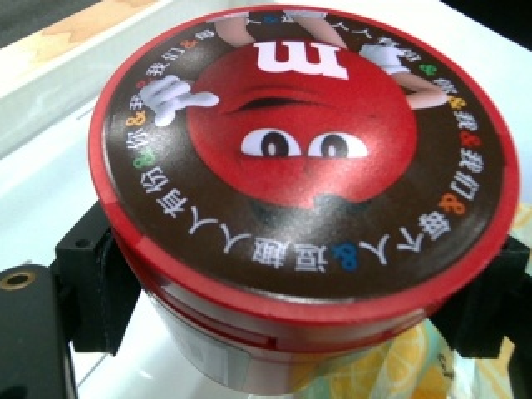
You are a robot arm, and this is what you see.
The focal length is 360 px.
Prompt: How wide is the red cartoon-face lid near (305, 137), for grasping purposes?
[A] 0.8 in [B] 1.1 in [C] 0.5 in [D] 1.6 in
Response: D

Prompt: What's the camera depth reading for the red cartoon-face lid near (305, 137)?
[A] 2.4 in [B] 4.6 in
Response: A

